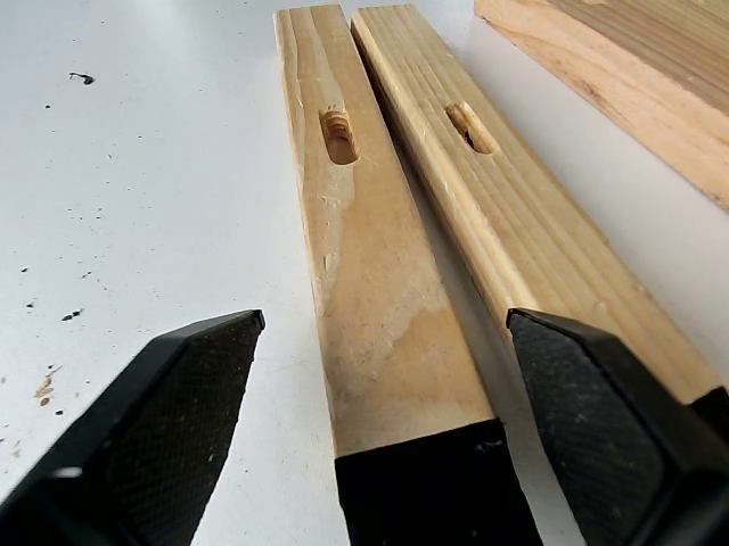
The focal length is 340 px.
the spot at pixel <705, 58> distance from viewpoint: 14.8 centimetres.
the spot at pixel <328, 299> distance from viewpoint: 9.6 centimetres.
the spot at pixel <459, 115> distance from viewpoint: 14.1 centimetres.
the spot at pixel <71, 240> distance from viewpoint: 12.7 centimetres.
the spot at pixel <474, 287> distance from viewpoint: 12.5 centimetres.
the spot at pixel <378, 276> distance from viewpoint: 9.8 centimetres.
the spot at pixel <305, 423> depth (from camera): 9.6 centimetres.
